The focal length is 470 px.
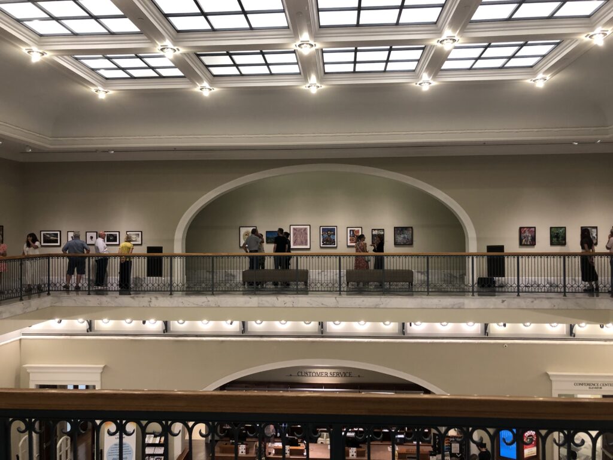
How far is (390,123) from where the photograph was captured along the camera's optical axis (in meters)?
15.3

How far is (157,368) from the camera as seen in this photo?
598 inches

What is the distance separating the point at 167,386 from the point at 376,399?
560 inches

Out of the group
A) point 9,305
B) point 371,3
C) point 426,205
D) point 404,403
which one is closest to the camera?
point 404,403

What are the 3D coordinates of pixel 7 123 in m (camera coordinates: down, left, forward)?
(-3.09, 8.69, 13.69)

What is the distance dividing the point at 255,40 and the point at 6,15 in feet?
17.1

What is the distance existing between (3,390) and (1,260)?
11343mm

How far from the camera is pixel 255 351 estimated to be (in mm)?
15141

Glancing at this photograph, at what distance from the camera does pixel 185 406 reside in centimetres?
243

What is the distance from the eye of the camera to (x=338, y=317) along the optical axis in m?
13.1

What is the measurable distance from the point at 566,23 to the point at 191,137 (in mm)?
11166

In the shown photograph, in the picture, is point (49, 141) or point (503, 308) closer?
point (503, 308)

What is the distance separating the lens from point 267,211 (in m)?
20.6

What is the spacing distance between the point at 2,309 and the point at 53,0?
7.35 metres

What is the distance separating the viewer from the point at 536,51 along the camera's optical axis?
11789 mm

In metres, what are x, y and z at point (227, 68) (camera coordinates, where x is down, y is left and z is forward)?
(-4.43, 2.16, 12.92)

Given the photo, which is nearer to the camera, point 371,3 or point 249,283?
point 371,3

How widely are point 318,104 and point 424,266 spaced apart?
803 cm

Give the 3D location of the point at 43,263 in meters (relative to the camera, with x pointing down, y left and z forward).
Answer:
(0.98, 7.80, 13.95)

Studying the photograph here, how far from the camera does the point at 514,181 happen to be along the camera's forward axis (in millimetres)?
17219

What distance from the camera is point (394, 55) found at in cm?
1208

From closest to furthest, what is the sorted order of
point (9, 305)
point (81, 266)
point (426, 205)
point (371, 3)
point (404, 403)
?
point (404, 403), point (371, 3), point (9, 305), point (81, 266), point (426, 205)

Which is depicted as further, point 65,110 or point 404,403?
point 65,110
